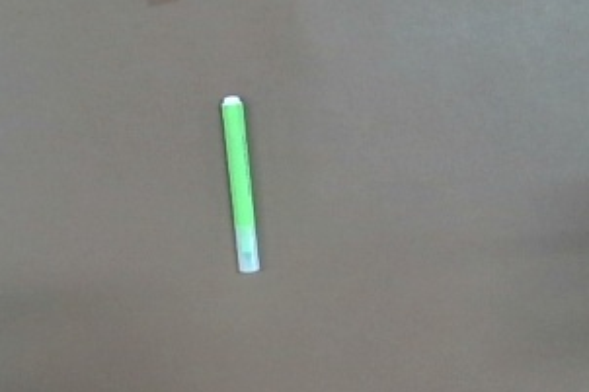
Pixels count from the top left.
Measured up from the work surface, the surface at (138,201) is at 0.0in.
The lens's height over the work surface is 22.7in.
